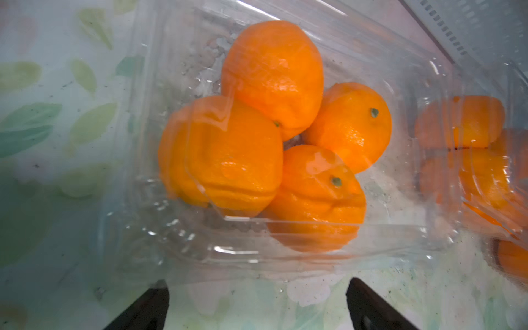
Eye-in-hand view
In the wrist camera view, aligning the jaws with the container near x=186, y=72 takes a move of 6.1 centimetres left and 9.0 centimetres up.
To touch the orange near x=272, y=69, the robot must shift its gripper 0.9 centimetres right, 9.1 centimetres up and 6.8 centimetres forward.
Moving straight along its axis, the tool tip reaches the level of the container near x=186, y=72 after 11.3 centimetres.
